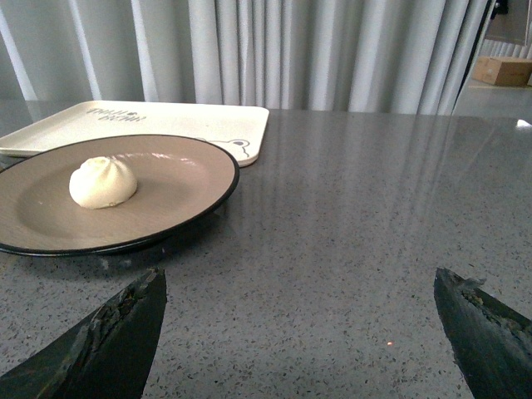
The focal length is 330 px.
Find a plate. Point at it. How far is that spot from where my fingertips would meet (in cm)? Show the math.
Where the fingertips would meet: at (292, 278), depth ≈ 10.0 cm
Plate: at (233, 128), depth ≈ 57.7 cm
Forward = object depth - fingertip depth = 57.7 - 10.0 = 47.7 cm
Right of the fingertips ≈ -6.4 cm
Down from the fingertips ≈ -15.4 cm
Total distance = sqrt(forward^2 + right^2 + down^2) = sqrt(47.7^2 + (-6.4)^2 + (-15.4)^2) = 50.5 cm
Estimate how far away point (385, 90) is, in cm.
71.8
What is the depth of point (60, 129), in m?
0.571
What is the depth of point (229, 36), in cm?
63.5
